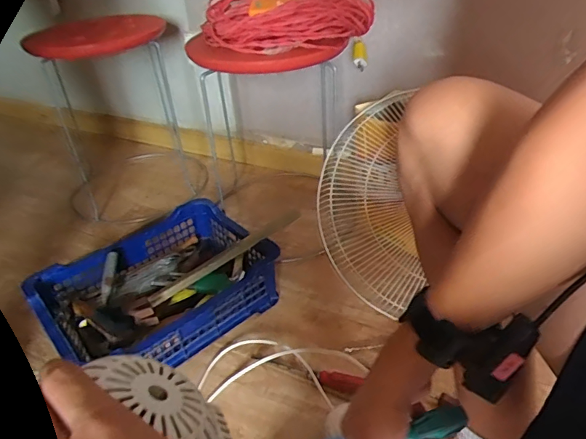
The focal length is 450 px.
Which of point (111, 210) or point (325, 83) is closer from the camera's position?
point (325, 83)

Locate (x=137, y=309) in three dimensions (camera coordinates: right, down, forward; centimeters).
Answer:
(-25.3, 14.6, 73.7)

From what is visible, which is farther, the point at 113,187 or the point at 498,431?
the point at 113,187

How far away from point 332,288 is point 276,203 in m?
0.348

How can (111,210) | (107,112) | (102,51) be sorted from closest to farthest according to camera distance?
(102,51) < (111,210) < (107,112)

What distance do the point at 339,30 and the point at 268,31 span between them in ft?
0.397

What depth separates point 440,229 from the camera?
0.450m

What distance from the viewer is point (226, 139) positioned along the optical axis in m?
1.269

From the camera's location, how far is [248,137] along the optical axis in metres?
1.266

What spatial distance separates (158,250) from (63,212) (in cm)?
39.4

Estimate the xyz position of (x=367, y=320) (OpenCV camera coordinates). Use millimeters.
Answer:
(131, 177, 795)

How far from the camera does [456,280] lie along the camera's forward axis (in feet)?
1.044

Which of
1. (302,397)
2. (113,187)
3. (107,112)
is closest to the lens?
(302,397)

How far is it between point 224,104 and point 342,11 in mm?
492

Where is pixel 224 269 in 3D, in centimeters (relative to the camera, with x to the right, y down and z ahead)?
(-12.3, 8.9, 81.1)

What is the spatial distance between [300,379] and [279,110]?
2.481 feet

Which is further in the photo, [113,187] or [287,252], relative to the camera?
[113,187]

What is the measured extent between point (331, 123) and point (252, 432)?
71.1 centimetres

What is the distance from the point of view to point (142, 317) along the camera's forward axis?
71.2cm

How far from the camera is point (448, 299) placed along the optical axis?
32.5 cm

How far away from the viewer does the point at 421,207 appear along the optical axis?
0.471 meters

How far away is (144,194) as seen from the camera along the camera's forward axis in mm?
1210

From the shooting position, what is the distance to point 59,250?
100.5 centimetres
